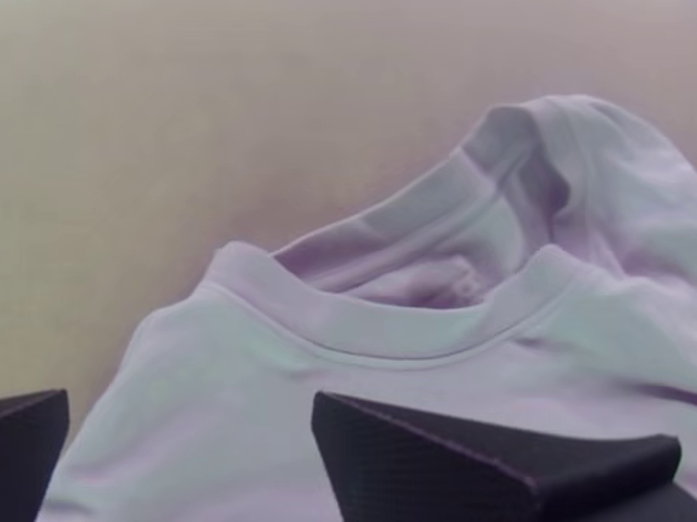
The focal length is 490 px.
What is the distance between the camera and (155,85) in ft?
0.674

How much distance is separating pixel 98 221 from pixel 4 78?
105mm

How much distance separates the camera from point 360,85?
0.230 m

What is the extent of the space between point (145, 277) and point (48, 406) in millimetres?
102

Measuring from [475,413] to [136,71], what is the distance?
0.690ft

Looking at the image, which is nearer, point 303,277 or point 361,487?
point 361,487

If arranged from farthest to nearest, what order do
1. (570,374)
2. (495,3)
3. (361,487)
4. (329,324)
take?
(495,3) → (570,374) → (329,324) → (361,487)

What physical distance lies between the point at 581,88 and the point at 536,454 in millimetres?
282

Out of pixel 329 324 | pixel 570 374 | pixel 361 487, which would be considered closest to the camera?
pixel 361 487

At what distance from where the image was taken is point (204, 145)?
0.658ft

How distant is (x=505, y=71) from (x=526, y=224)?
98 mm

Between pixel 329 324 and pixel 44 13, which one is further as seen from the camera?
pixel 44 13

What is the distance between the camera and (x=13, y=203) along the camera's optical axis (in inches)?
6.78

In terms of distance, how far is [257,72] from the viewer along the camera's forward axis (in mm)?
219

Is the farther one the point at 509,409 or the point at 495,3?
the point at 495,3

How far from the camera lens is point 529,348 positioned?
7.64 inches

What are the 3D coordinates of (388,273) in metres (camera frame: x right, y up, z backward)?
(0.017, -0.005, -0.198)

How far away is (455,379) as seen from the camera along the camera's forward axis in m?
0.175

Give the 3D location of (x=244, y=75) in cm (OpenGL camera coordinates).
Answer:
(-4.5, 8.9, -21.8)

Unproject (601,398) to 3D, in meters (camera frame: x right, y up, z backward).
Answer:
(0.123, -0.059, -0.201)

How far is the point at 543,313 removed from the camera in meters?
0.199

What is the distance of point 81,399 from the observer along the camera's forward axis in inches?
6.15

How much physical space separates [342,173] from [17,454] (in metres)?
0.171
